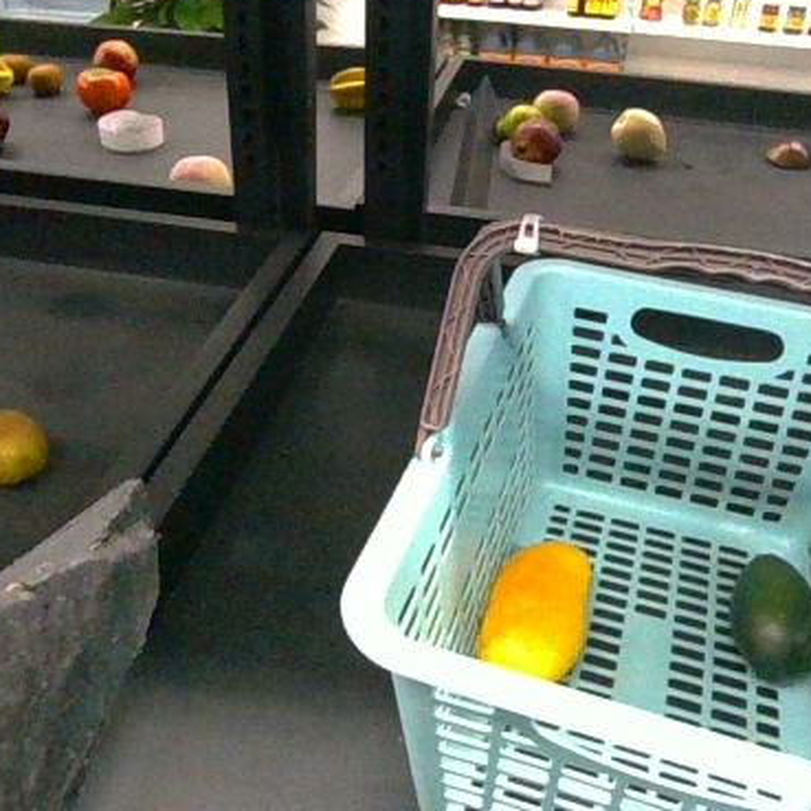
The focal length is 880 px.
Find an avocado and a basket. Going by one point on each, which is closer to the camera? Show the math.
Avocado: at (774, 614), depth ≈ 57.4 cm
Basket: at (686, 429), depth ≈ 68.1 cm
Comparison: 57.4 < 68.1
Closer: avocado
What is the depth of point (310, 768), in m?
0.52
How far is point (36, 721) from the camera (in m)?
0.08
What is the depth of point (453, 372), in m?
0.46
